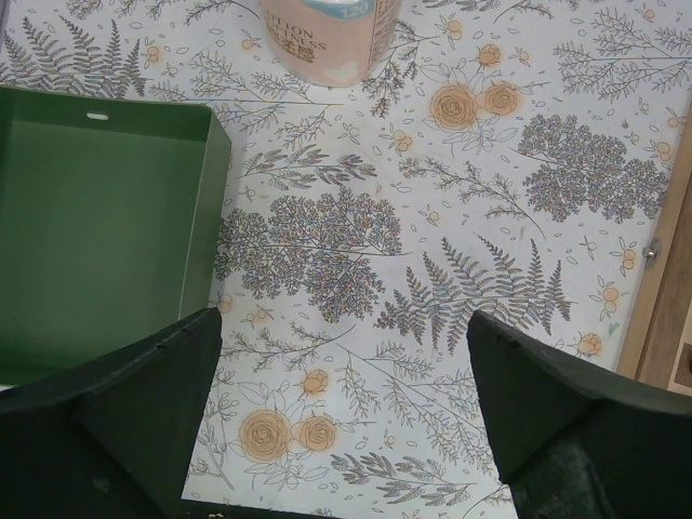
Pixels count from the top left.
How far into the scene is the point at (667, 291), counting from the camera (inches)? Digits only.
12
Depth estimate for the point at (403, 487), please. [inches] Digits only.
13
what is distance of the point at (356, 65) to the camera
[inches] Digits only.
12
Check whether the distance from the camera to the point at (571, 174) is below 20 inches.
Yes
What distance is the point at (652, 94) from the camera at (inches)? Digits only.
14
